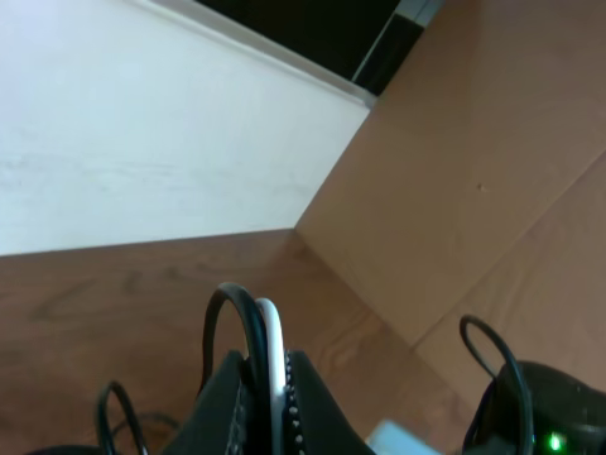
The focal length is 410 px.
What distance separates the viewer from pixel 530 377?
267mm

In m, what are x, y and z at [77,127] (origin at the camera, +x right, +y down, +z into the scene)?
(-0.267, -0.119, 0.463)

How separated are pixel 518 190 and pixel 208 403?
862mm

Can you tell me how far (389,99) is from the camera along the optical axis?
3.055ft

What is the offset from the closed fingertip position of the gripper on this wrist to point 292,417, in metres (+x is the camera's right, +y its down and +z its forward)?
(0.008, -0.004, -0.030)

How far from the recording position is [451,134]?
2.843 ft

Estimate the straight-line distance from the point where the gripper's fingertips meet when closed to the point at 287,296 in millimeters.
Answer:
735

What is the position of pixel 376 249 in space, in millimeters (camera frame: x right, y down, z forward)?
(169, 51, 975)

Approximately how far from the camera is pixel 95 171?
523 mm

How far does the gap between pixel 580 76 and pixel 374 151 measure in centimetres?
39.0

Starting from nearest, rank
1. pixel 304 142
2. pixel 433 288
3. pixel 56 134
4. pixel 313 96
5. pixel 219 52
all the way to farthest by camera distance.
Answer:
pixel 56 134 → pixel 219 52 → pixel 313 96 → pixel 304 142 → pixel 433 288

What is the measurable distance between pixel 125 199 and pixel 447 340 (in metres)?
0.71

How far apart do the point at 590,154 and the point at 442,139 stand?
0.25 meters

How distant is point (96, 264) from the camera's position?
58.5 cm

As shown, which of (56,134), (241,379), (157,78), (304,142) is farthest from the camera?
(304,142)

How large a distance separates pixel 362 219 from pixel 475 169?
0.26 m

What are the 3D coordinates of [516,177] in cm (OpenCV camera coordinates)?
(40.3, -9.5, 81.1)

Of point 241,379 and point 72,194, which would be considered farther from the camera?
point 72,194

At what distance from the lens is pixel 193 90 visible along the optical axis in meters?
0.56

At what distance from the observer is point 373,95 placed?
94.9 cm

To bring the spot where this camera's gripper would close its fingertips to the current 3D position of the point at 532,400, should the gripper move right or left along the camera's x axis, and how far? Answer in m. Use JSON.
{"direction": "right", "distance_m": 0.141}

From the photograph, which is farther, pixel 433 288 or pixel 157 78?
pixel 433 288

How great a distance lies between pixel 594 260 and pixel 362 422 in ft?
1.63

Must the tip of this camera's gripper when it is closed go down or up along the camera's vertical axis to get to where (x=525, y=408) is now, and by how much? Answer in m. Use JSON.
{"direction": "down", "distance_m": 0.066}

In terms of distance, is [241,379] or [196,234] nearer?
[241,379]

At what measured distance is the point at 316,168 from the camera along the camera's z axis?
3.160 feet

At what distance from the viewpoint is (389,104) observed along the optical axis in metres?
0.93
